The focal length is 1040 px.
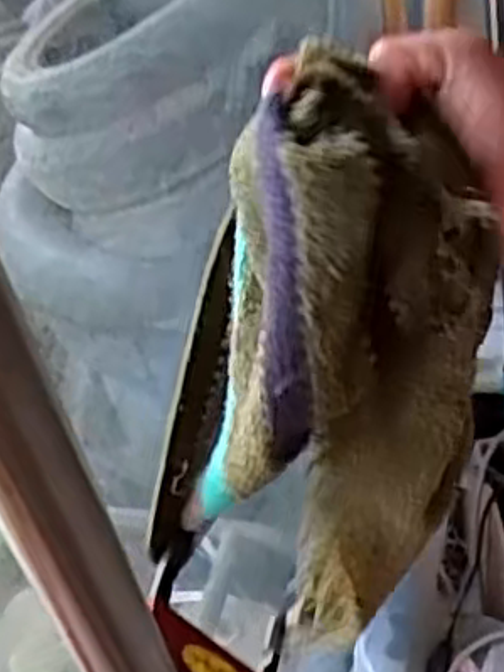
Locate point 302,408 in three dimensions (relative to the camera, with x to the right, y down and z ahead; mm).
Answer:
(19, 27, 384)

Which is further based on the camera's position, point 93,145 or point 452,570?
point 452,570

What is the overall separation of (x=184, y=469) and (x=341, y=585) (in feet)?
0.278

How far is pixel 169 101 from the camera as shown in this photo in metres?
1.008

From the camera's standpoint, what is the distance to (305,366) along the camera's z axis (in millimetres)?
373

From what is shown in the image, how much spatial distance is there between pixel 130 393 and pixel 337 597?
2.960 ft

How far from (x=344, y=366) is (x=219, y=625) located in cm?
84.1

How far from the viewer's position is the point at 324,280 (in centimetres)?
36.1

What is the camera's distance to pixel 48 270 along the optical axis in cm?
120.4

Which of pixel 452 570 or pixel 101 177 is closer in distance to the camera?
pixel 101 177

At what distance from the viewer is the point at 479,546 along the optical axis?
4.440ft

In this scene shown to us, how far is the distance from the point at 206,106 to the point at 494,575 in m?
0.714

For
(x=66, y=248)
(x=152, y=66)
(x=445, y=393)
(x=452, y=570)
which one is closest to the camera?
(x=445, y=393)

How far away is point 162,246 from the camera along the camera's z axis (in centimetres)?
111.7

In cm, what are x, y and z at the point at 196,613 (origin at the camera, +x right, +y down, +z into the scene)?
(-6.1, 30.9, 115.6)

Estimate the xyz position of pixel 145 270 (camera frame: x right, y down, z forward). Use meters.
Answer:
(-0.116, -0.072, 1.161)

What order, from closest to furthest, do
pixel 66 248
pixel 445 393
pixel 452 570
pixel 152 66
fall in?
pixel 445 393 → pixel 152 66 → pixel 66 248 → pixel 452 570

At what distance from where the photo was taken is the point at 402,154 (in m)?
0.366

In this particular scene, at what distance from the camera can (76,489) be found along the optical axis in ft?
1.025

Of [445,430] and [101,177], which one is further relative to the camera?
[101,177]

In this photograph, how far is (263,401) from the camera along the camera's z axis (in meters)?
0.385

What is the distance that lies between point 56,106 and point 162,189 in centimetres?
12.9

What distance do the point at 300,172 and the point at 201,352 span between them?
0.349 feet
